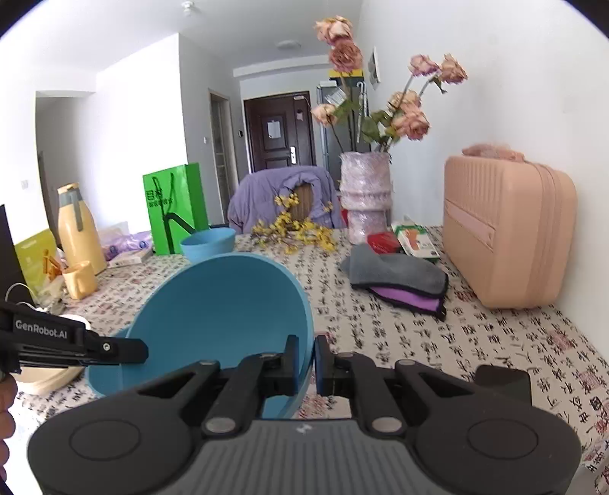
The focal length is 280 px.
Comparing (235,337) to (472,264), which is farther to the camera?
(472,264)

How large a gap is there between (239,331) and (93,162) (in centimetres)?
395.4

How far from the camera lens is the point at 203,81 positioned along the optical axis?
2.822 m

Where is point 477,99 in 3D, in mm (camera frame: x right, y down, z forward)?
(458, -468, 542)

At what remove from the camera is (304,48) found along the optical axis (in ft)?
10.358

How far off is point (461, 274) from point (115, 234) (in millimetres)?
1054

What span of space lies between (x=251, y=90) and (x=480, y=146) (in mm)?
4984

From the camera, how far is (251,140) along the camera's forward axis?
15.018 ft

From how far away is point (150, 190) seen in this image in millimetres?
739

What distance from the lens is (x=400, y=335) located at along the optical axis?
36.7 centimetres

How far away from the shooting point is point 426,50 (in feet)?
2.623

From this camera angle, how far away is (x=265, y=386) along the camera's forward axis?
0.088 m

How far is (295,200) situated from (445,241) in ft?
1.191

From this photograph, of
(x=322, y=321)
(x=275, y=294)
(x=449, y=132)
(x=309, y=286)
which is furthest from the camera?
(x=449, y=132)

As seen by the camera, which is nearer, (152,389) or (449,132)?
(152,389)

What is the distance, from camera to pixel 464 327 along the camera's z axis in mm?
359

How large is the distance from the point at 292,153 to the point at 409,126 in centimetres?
456.7

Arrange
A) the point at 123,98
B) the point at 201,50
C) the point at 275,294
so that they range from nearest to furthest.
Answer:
the point at 275,294 → the point at 123,98 → the point at 201,50

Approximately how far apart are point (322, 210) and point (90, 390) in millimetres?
1166

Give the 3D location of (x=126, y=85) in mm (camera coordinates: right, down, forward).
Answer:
(-2111, -2241, 2270)

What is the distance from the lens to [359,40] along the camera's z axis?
7.732ft

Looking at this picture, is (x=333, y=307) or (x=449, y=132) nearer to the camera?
(x=333, y=307)

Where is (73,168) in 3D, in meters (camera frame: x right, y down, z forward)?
(-3.211, -1.483, 2.715)
